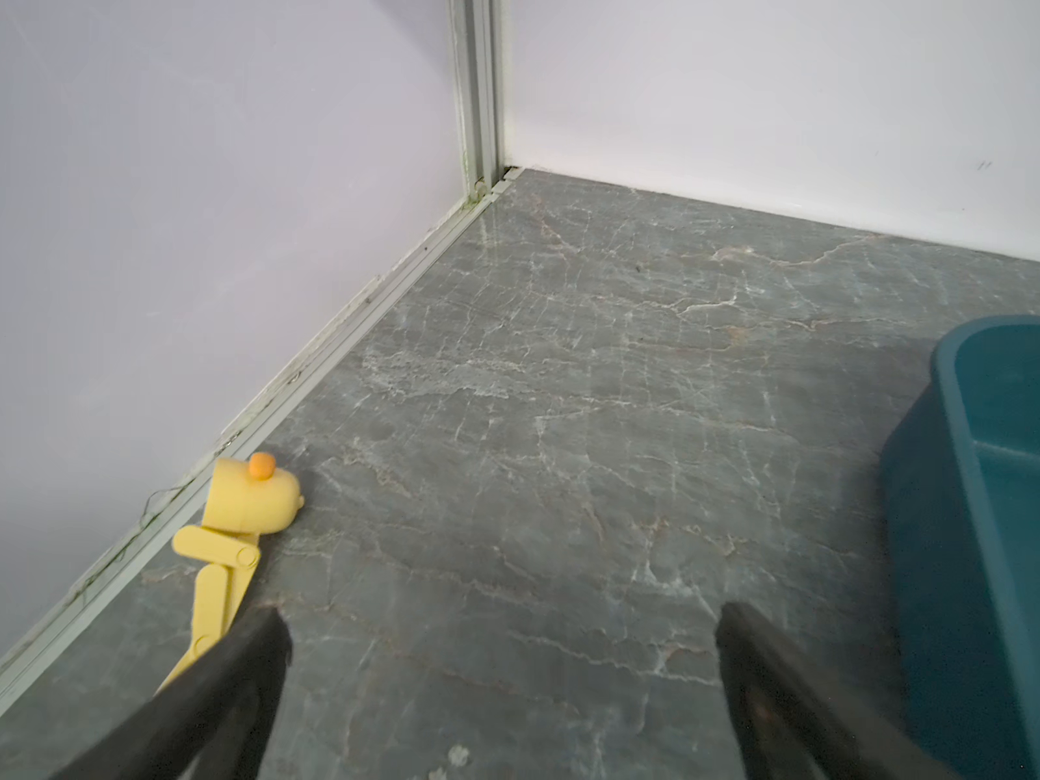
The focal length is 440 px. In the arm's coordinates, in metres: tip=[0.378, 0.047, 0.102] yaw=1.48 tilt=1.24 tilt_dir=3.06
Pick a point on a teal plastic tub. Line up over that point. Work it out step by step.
Teal plastic tub: pixel (998, 448)
Spot straight below the gripper: (498, 720)
Offset right in the picture ~ 0.231 m
Offset up in the picture ~ 0.088 m
Picture right, in the arm's axes = (cos(yaw), sin(yaw)) = (cos(1.48), sin(1.48)) = (0.091, 0.996)
Picture up, in the arm's axes = (-sin(yaw), cos(yaw)) = (-0.996, 0.091)
Move = offset right * picture right + offset up * picture up = 0.231 * (0.091, 0.996) + 0.088 * (-0.996, 0.091) = (-0.067, 0.238) m
Target = tip + move = (0.378, 0.047) + (-0.067, 0.238) = (0.311, 0.285) m
Length of the move = sqrt((-0.067)**2 + 0.238**2) = 0.247 m
Lined up already (within 0.02 m)? 0.247 >= 0.02, so no
